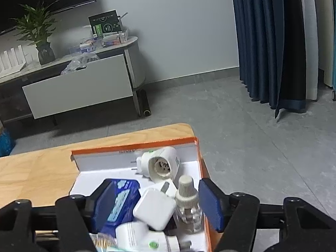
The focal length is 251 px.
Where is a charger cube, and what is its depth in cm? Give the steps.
Pixel: (154, 207)
Edges: (139, 199), (170, 218)
Apparent size = √((170 − 139)² + (218 − 199)²) = 36 px
Actual size ≈ 4.3 cm
Depth = focal length × actual size ÷ apparent size = 251 × 4.3 ÷ 36 = 30.0 cm
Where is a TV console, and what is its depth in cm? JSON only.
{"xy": [74, 87], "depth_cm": 128.8}
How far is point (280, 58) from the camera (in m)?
1.05
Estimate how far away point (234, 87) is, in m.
1.65
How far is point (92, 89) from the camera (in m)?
1.30
